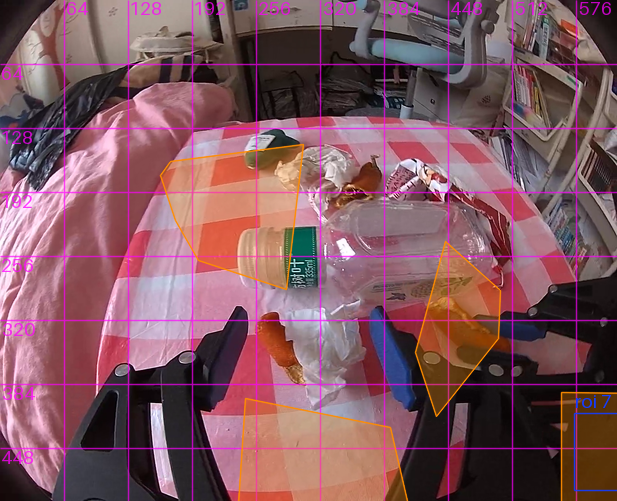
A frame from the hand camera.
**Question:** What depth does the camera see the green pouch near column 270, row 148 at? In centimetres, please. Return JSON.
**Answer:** {"value_cm": 23.7}

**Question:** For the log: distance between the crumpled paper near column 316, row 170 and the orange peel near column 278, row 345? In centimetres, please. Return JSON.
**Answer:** {"value_cm": 14.7}

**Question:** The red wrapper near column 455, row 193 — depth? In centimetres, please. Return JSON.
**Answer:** {"value_cm": 14.0}

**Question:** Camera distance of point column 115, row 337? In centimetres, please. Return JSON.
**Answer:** {"value_cm": 13.3}

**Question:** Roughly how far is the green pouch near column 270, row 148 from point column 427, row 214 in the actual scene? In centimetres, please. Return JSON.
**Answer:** {"value_cm": 17.5}

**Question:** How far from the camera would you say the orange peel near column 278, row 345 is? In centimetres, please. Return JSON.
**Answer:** {"value_cm": 12.4}

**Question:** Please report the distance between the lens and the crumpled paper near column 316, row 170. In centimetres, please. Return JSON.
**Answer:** {"value_cm": 20.0}

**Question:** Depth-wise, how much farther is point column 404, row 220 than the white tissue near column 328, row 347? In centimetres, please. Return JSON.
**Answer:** {"value_cm": 2.1}

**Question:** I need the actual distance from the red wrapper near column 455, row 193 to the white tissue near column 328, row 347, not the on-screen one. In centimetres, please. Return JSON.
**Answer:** {"value_cm": 13.2}

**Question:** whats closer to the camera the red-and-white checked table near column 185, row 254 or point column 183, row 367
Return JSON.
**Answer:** {"value": "point column 183, row 367"}

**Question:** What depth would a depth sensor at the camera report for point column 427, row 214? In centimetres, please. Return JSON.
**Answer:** {"value_cm": 13.6}

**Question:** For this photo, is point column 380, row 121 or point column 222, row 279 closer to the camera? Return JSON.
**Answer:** {"value": "point column 222, row 279"}

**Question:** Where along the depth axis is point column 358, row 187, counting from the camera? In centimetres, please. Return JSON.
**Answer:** {"value_cm": 18.7}

